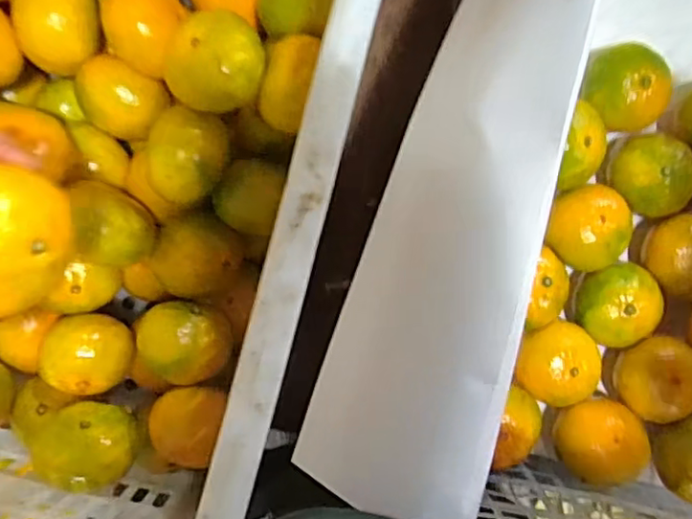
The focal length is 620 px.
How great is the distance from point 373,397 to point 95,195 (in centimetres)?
22.9

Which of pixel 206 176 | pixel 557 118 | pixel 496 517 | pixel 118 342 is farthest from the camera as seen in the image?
pixel 118 342

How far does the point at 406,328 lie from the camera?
12.98 inches

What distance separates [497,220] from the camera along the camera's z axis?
30.2cm

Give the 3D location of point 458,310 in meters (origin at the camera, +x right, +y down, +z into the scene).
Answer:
(0.058, 0.026, 0.311)

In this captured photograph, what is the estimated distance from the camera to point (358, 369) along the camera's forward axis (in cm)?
34.6

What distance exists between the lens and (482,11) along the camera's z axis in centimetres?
36.0

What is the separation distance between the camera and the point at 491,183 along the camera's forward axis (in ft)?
1.006

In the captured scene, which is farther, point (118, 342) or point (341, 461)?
point (118, 342)

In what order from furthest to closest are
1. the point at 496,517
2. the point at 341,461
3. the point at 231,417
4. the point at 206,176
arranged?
the point at 206,176 → the point at 496,517 → the point at 341,461 → the point at 231,417

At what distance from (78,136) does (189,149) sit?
10.9 centimetres

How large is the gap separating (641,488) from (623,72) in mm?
344

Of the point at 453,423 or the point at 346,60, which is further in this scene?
the point at 453,423

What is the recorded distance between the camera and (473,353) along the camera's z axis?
0.303 meters

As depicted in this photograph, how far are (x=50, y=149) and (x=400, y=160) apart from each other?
9.10 inches

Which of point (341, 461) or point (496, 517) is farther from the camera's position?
point (496, 517)

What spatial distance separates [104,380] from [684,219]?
0.467m

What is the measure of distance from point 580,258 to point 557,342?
67 millimetres

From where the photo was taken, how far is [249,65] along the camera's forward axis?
385mm

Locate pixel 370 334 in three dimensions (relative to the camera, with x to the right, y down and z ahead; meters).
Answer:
(0.014, 0.042, 0.345)

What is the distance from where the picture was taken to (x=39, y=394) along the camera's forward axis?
49.2 centimetres

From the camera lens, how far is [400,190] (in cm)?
36.2

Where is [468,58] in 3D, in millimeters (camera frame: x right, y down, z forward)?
(70, -115, 350)
